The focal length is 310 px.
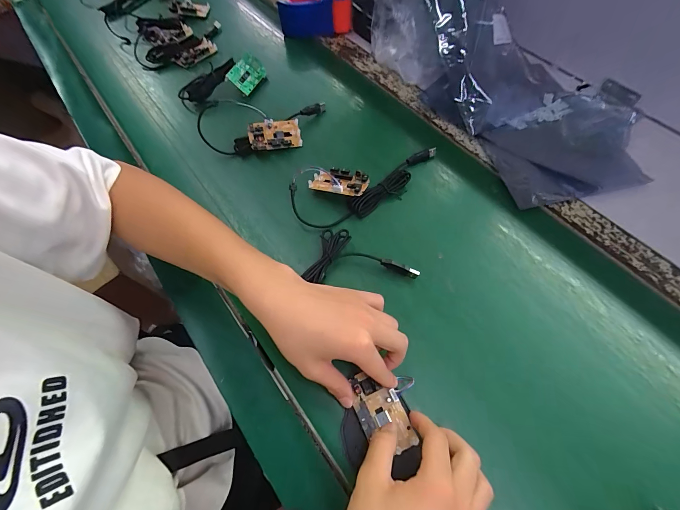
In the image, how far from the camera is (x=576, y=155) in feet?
1.591

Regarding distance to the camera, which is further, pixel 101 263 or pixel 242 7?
pixel 242 7

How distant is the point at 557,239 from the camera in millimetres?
405

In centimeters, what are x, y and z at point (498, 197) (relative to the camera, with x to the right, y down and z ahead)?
(22.5, -8.1, 44.0)

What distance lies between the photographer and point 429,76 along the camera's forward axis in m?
0.590

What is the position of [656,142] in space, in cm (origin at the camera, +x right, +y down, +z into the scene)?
(51.7, -18.4, 50.7)

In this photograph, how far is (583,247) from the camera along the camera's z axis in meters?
0.402

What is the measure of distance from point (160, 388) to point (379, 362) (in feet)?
1.021

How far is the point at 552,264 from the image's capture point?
0.387 m

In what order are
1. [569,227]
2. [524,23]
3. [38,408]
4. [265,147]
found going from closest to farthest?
[38,408], [569,227], [265,147], [524,23]

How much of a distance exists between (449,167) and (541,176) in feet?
0.431

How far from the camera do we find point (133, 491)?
28.8 cm

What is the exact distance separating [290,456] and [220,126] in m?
0.520

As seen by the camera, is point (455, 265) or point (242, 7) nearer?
point (455, 265)

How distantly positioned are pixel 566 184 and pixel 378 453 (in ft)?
1.431

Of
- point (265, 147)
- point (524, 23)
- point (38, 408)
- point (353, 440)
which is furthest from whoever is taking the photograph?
point (524, 23)

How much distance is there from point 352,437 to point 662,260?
1.448 ft

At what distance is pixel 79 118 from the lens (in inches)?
21.60

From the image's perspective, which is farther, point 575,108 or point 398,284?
point 575,108

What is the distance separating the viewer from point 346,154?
529 millimetres

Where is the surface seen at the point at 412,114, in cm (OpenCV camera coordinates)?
(12.5, -24.3, 53.6)

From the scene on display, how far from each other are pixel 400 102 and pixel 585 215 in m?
0.337

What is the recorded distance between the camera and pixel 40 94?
34.76 inches
